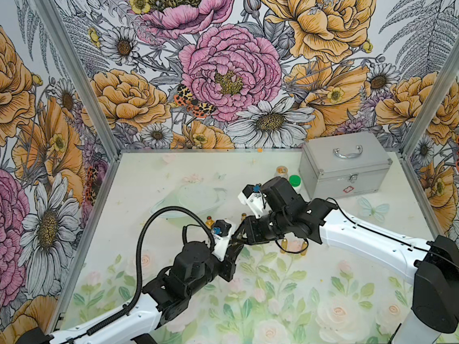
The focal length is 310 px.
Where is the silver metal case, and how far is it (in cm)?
(356, 165), 101.8 cm
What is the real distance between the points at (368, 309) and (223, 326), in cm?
40.1
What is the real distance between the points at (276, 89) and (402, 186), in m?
0.585
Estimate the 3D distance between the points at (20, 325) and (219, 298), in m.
0.493
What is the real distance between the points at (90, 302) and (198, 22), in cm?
85.9
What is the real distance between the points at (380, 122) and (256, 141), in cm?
48.5
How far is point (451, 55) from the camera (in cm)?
96.5
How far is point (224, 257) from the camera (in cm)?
71.7
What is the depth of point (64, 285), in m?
0.941
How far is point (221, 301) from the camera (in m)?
0.863
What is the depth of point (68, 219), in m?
0.962
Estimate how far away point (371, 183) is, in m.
1.056
